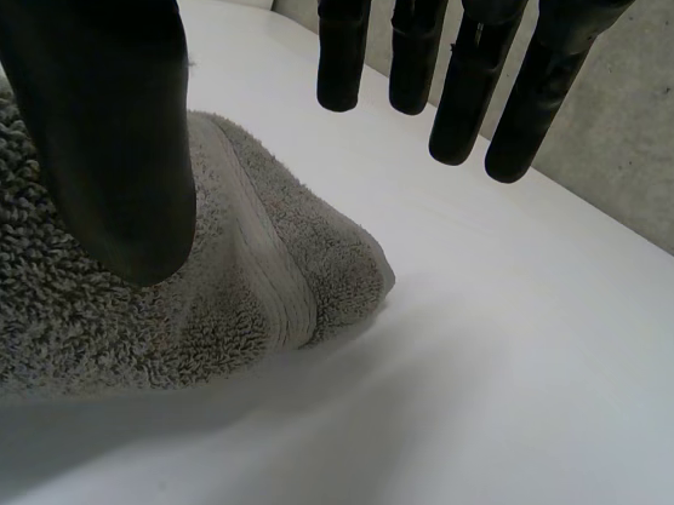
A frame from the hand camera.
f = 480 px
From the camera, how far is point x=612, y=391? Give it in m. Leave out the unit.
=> 0.291
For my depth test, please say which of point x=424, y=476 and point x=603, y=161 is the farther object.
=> point x=603, y=161
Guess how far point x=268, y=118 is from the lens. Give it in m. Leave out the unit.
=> 0.444
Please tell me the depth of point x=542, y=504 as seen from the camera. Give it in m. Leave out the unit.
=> 0.207
